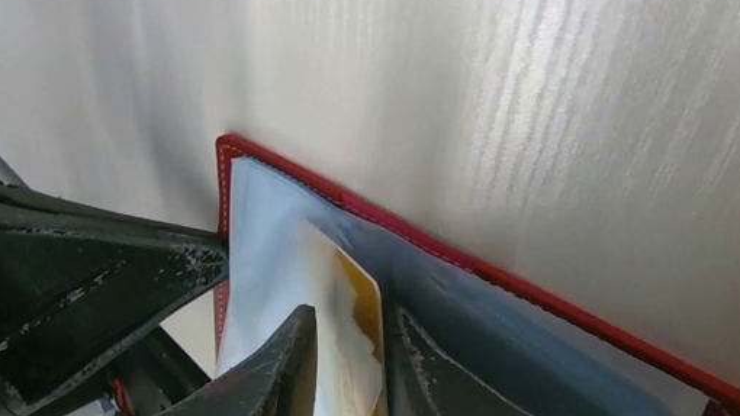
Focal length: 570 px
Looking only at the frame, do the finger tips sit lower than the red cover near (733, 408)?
No

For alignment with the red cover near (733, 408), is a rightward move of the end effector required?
Yes

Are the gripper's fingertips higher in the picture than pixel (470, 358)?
Yes

